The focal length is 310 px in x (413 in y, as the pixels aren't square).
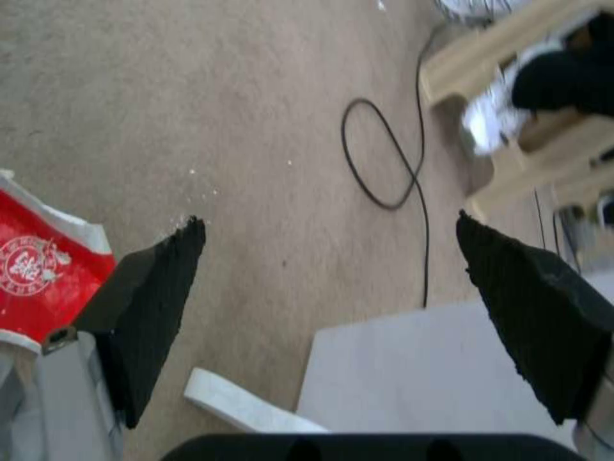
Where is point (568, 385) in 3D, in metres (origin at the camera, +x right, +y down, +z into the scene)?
(0.063, 0.029, 0.074)

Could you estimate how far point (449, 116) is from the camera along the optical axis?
2.916ft

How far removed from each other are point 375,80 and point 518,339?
0.68m

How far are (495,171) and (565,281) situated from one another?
820 mm

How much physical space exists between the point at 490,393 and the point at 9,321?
40.9 cm

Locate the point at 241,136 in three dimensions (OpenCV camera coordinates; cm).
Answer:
(-9.8, -10.3, 46.3)

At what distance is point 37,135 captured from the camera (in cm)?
31.4

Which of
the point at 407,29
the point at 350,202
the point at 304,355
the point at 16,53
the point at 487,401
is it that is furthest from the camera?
the point at 407,29

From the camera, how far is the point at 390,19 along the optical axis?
0.81 m

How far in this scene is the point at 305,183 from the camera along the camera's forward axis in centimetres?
51.9

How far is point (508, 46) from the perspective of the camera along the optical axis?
2.202ft

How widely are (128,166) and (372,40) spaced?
594 mm

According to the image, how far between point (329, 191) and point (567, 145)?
56.9cm

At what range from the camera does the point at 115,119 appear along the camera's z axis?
36.3cm

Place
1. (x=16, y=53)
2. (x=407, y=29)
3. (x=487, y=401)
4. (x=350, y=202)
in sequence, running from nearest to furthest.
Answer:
(x=487, y=401), (x=16, y=53), (x=350, y=202), (x=407, y=29)

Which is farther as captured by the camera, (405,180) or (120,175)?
(405,180)

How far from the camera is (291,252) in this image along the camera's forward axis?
47.4 centimetres

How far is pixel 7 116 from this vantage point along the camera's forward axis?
30.3 centimetres

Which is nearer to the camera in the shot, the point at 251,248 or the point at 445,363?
the point at 445,363

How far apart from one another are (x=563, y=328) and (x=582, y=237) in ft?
6.17

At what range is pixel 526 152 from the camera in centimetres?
74.6

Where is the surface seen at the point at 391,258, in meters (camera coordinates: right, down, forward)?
(0.168, 0.046, 0.617)

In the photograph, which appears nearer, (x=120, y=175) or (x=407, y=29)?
(x=120, y=175)
